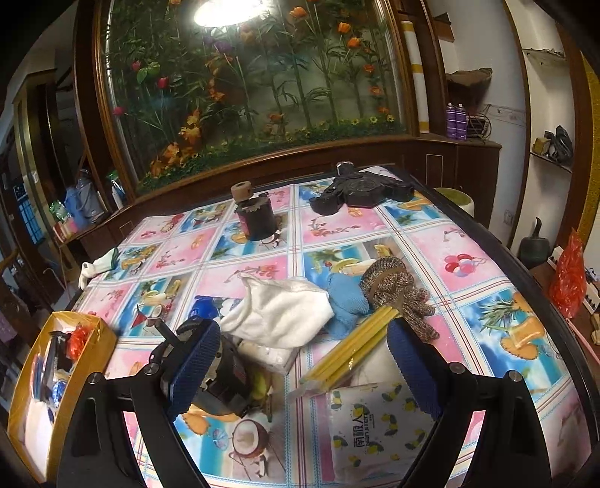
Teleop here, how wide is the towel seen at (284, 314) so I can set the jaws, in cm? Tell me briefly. 6.2 centimeters or so.
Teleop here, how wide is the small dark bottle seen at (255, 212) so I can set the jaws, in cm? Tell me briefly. 5.5 centimeters or so.
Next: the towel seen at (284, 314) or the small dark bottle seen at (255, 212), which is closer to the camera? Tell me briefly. The towel, it seems.
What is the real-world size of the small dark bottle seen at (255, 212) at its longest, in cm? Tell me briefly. Around 9.7 centimeters, longest side.
